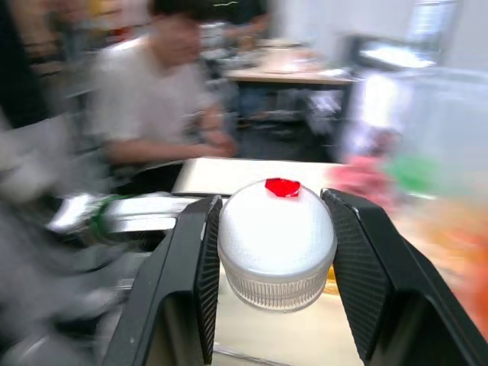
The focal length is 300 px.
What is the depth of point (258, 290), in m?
0.081
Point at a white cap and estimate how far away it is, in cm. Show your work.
Position in the image: (277, 236)
Edges: (277, 178), (277, 310)
Size in pixels = 310 - 178 = 132 px
Physical size ≈ 3.9 cm
Distance from the camera = focal length * physical size / size in pixels = 300 * 3.9 / 132 = 8.9 cm
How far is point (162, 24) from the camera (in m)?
0.830
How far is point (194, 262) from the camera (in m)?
0.062
